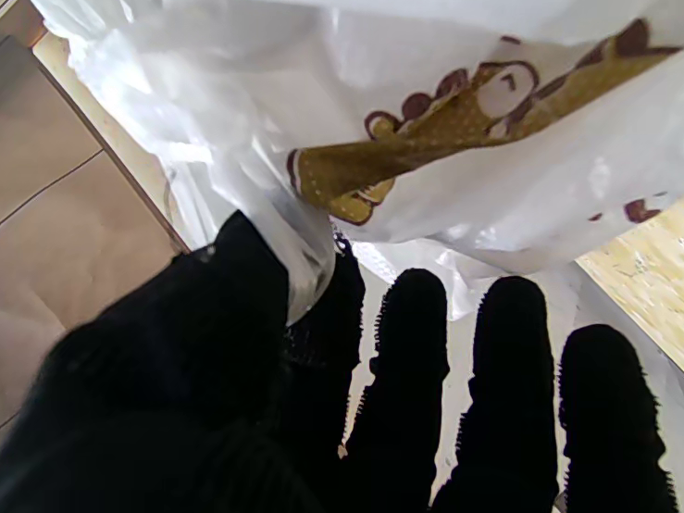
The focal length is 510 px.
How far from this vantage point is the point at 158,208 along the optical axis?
2.080 ft

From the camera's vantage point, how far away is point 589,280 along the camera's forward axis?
0.563 m

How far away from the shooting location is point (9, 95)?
70.5 cm

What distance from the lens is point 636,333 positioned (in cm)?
54.6

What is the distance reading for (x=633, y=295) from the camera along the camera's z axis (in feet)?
1.529

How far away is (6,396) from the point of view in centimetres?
56.9

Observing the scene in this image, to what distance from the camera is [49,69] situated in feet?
2.331
